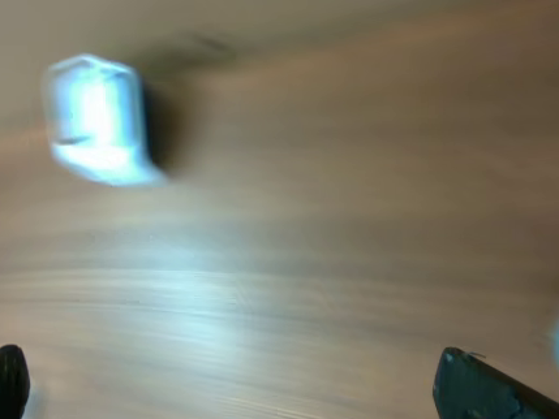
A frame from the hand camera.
the spot at pixel (x=253, y=277) observed depth:
16.0 inches.
measured depth of the spot at pixel (x=487, y=322):
12.5 inches.
the spot at pixel (x=439, y=177) distance from viewpoint:
14.2 inches.
distance from the spot at pixel (x=253, y=277) to the spot at pixel (x=545, y=225):
9.3 inches.
